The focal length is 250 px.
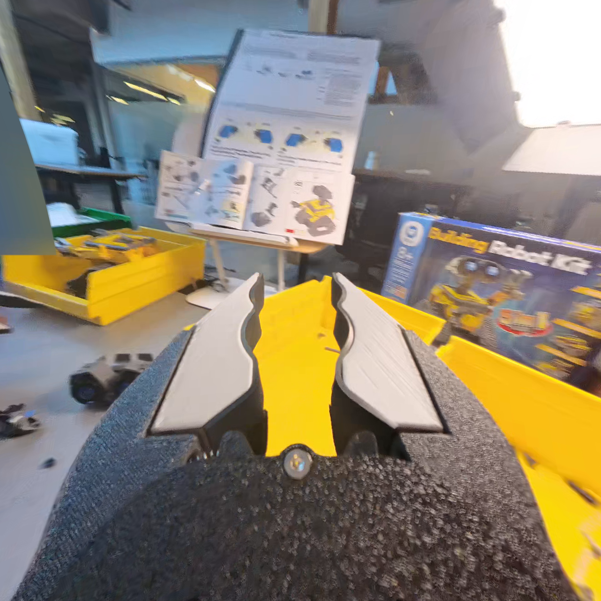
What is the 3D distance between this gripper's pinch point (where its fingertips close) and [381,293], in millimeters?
435

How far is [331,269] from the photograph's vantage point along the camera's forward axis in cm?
295.3

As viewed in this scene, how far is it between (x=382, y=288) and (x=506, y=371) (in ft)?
0.925

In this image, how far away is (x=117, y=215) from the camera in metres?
0.784

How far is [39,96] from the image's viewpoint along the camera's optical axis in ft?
15.307

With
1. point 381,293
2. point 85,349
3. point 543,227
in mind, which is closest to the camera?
point 543,227

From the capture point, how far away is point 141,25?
3.998 meters

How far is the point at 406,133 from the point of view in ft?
10.602

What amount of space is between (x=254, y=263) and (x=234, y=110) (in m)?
2.363

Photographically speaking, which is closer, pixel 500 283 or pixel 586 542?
pixel 586 542

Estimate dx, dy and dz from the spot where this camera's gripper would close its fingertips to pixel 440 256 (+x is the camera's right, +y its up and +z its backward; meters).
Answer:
(0.240, 0.060, -0.280)

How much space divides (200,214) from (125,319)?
0.785 feet

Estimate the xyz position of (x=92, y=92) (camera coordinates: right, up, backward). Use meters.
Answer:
(-4.052, 4.065, -4.920)

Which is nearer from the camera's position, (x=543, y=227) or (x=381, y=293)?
(x=543, y=227)

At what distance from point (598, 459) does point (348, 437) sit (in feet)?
0.817

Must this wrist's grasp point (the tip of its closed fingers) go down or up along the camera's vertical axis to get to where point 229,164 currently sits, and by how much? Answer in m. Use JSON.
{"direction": "up", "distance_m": 0.239}

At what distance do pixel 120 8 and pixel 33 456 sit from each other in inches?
263.85

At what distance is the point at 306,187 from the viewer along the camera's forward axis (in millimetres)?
453

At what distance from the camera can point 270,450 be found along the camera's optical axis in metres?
0.271

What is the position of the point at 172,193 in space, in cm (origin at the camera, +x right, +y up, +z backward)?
(-24.8, 20.8, -48.9)

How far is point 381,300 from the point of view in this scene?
1.355ft

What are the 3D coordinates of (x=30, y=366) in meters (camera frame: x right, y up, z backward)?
(-0.370, -0.090, -0.345)

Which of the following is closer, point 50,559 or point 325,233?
point 50,559

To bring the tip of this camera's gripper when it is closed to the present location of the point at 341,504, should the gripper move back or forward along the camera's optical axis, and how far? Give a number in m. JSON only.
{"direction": "back", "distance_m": 0.107}

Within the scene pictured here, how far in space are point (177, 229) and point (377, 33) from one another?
13.346 feet

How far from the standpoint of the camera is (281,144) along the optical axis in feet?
1.523

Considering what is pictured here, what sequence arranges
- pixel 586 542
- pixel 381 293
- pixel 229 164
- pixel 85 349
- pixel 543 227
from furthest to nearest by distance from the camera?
pixel 381 293
pixel 229 164
pixel 85 349
pixel 543 227
pixel 586 542
